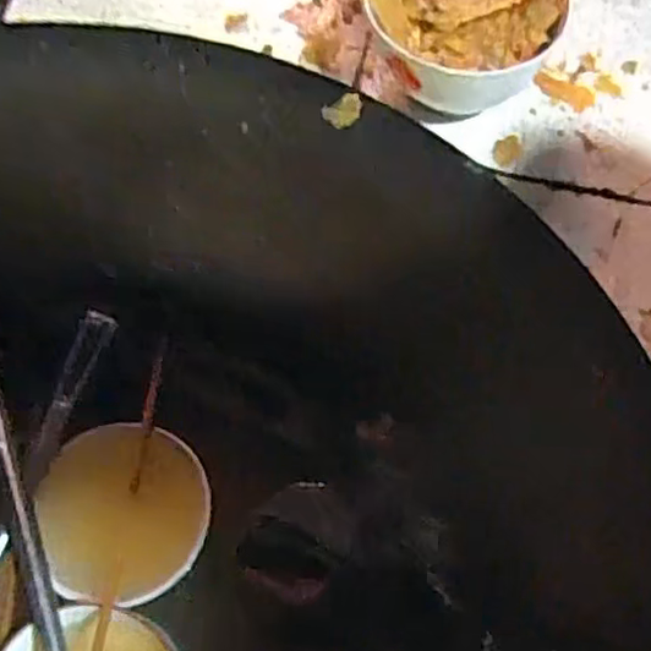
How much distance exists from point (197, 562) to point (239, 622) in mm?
54

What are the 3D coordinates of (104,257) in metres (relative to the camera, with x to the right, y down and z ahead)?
(-0.163, -0.039, 0.596)

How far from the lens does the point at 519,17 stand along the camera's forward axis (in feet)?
1.63

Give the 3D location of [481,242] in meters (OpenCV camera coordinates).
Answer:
(0.109, -0.047, 0.507)

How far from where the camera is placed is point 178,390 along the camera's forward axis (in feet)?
1.90

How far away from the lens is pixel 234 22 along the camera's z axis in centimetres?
57.9

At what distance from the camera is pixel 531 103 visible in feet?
1.77

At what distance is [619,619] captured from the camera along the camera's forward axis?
16.33 inches

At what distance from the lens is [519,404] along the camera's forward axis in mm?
501

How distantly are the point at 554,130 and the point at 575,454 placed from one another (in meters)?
0.22

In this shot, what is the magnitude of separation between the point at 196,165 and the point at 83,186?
0.09 m

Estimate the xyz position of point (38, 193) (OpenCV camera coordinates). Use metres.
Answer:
(-0.204, -0.082, 0.586)

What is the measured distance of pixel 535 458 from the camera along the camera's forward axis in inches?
19.16

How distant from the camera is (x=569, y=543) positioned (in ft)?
1.49

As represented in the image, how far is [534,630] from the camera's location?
1.427 feet

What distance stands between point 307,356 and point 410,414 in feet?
0.30
